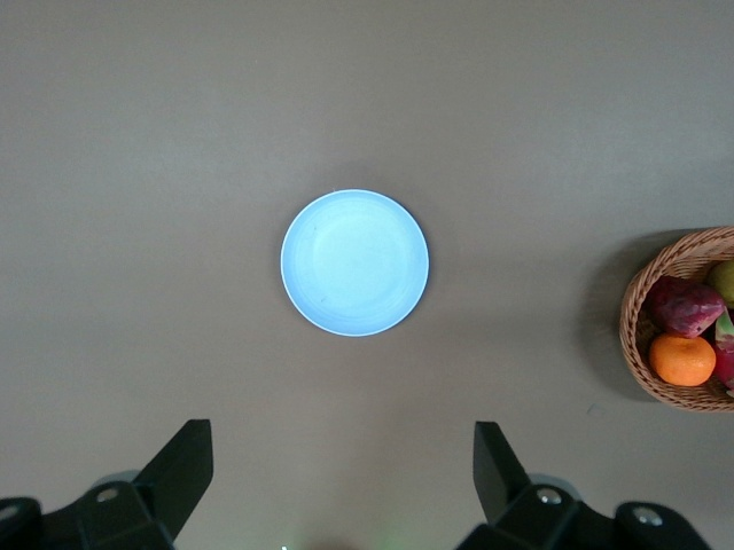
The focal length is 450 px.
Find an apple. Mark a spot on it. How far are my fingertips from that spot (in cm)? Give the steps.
Where the fingertips would meet: at (342, 447), depth ≈ 16.4 cm
Apple: at (682, 306), depth ≈ 54.1 cm
Forward = object depth − fingertip depth = 54.1 − 16.4 = 37.7 cm
Right of the fingertips ≈ 39.4 cm
Down from the fingertips ≈ -3.0 cm
Total distance = √(forward² + right² + down²) = √(37.7² + 39.4² + (-3.0)²) = 54.6 cm
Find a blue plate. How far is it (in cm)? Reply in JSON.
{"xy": [354, 264], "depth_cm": 61.9}
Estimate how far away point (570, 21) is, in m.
0.57
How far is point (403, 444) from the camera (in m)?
0.67
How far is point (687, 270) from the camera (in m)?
0.60
